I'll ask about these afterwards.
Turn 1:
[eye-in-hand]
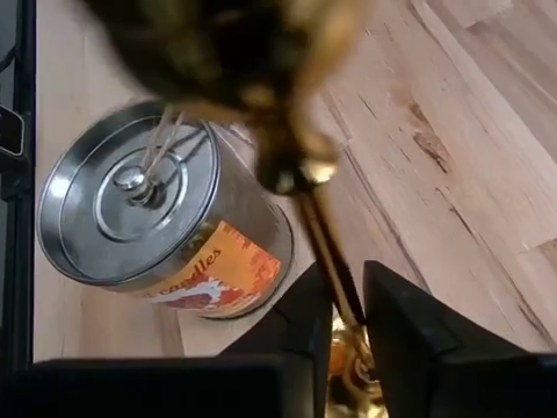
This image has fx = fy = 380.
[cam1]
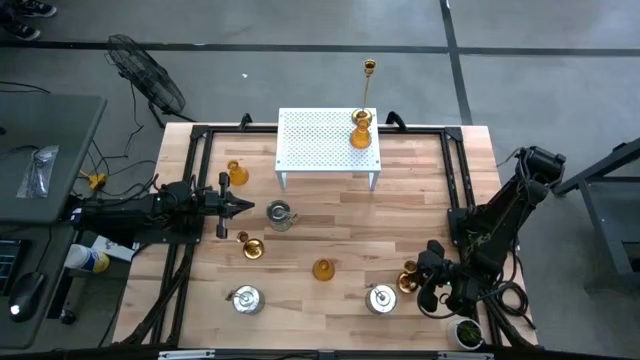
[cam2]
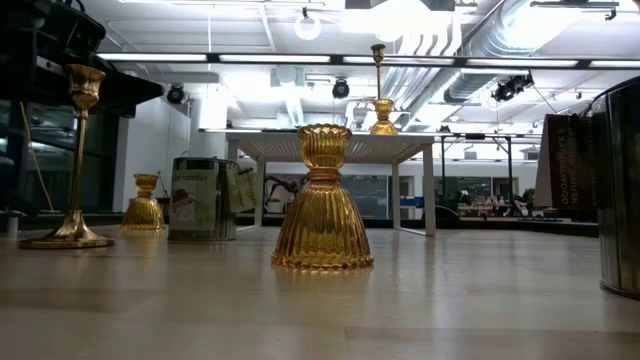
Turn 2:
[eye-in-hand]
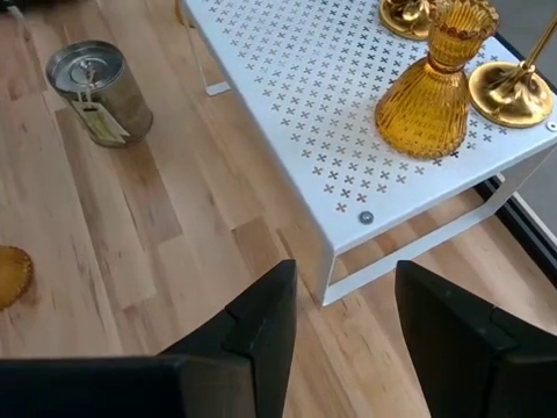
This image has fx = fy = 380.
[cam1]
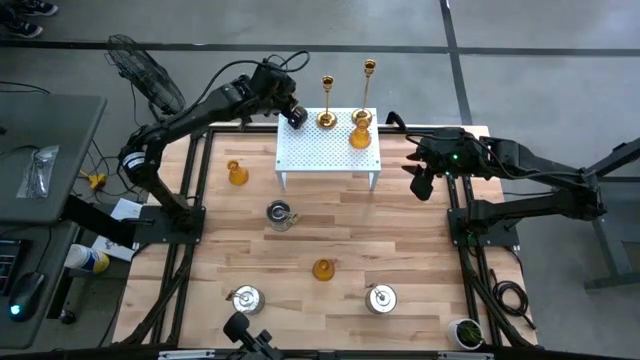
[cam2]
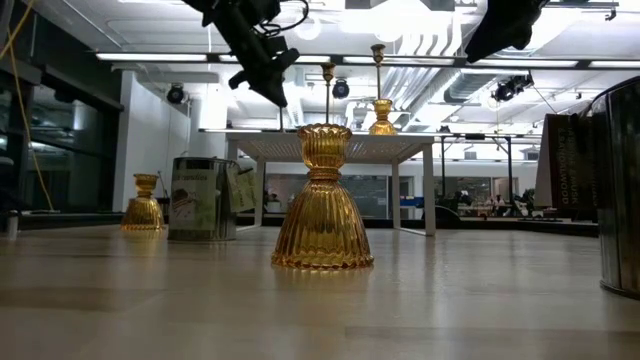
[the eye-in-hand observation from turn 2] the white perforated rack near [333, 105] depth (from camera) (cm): 28.8
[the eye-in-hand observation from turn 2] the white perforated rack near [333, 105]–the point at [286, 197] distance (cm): 15.9
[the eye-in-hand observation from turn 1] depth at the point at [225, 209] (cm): 14.5
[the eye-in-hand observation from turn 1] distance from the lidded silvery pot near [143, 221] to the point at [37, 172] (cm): 21.6
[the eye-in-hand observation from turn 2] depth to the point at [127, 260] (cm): 40.2
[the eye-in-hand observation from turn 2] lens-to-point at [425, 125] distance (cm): 24.8
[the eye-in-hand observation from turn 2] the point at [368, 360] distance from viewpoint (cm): 34.4
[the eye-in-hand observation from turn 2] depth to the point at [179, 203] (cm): 43.0
